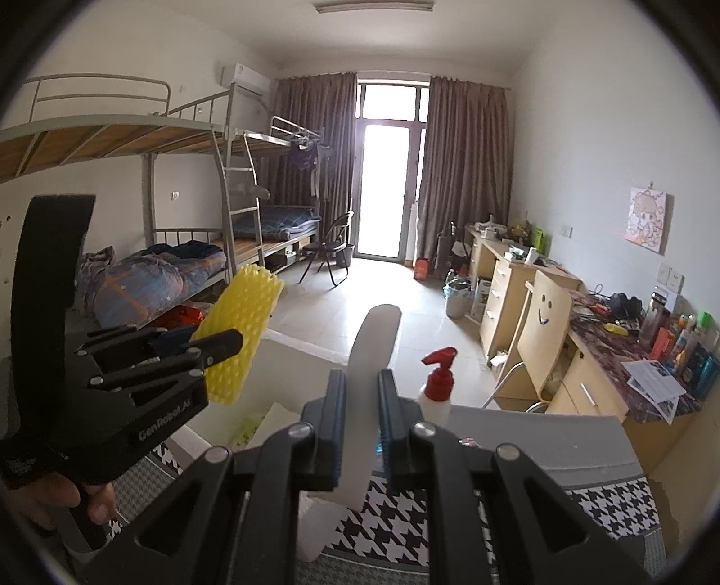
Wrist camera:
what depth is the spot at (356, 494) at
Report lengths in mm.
It's 96 millimeters away.
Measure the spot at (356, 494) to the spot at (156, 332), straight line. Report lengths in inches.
About 6.2 inches.
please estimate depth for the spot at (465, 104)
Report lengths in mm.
The spot at (465, 104) sits about 2632 millimeters away.
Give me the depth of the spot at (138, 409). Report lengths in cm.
7.6 centimeters.
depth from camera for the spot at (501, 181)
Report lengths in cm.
Its depth is about 292.9 centimeters.
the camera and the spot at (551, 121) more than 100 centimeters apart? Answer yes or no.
Yes
